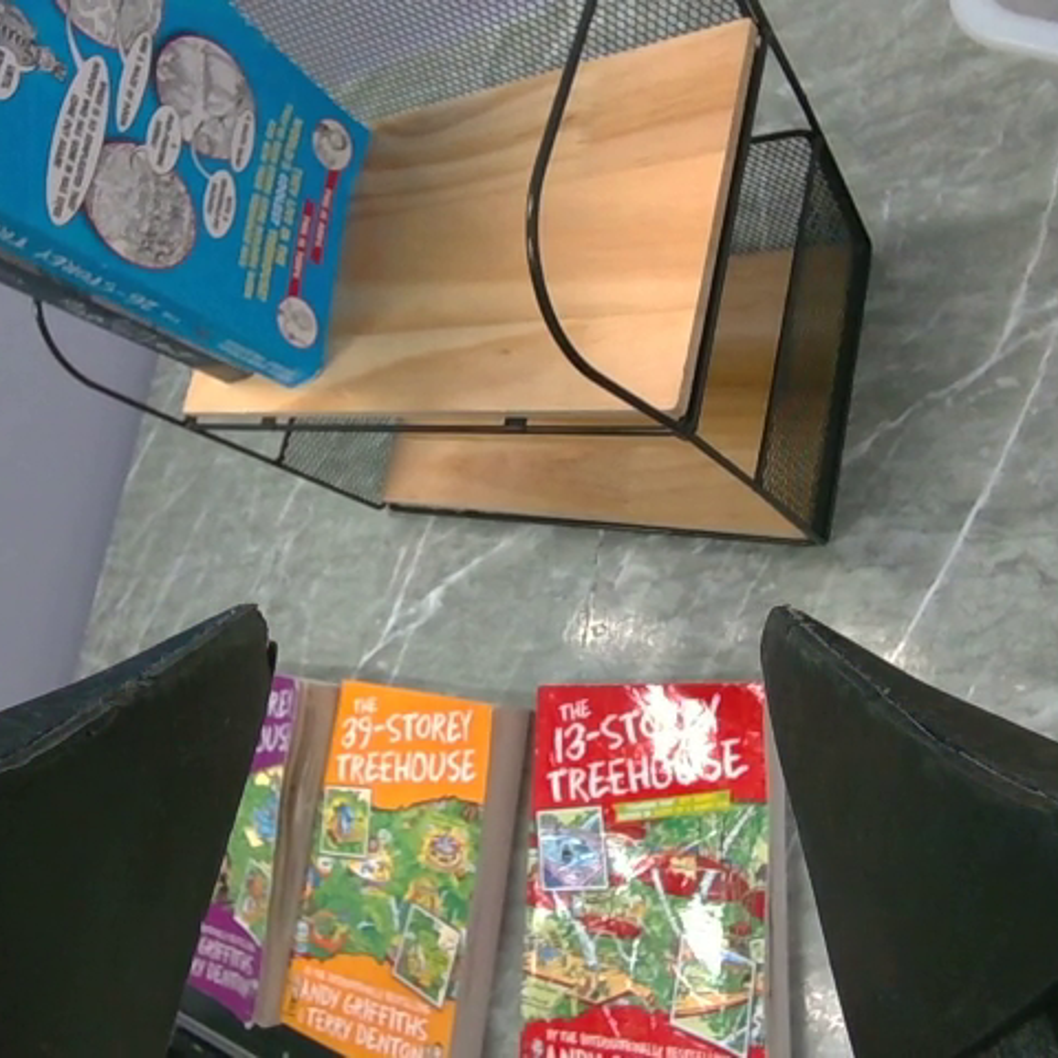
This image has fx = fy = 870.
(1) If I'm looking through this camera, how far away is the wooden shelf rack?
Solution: 30.9 cm.
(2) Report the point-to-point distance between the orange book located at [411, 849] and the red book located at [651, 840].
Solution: 14.4 cm.
